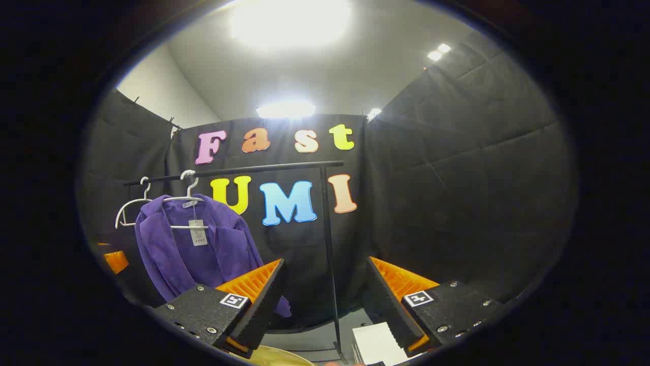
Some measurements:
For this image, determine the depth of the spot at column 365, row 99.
~2.665 metres
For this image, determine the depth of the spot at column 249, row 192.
~1.052 metres
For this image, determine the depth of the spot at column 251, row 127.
~1.198 metres
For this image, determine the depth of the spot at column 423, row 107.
~0.659 metres
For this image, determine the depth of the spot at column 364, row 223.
~1.125 metres
